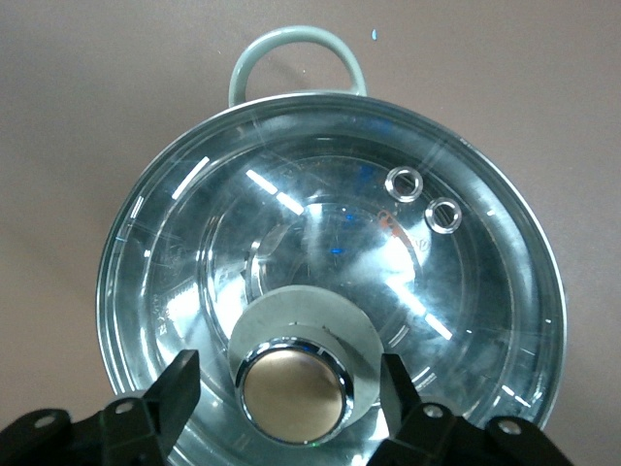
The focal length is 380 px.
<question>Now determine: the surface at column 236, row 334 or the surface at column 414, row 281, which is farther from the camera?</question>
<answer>the surface at column 414, row 281</answer>
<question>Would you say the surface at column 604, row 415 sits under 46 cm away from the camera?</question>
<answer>yes</answer>
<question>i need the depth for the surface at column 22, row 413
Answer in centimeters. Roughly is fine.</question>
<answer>39 cm</answer>
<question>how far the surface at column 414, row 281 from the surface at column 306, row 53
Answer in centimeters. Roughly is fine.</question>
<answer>20 cm</answer>
